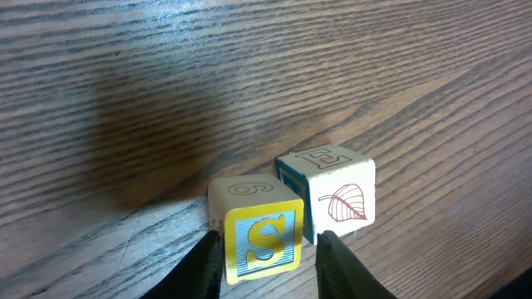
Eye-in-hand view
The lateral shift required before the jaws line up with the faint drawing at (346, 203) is 3cm right.
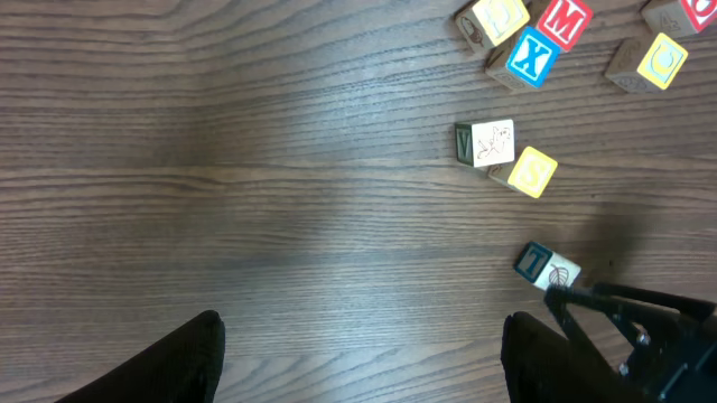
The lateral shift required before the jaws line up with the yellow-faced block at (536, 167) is 13cm right.
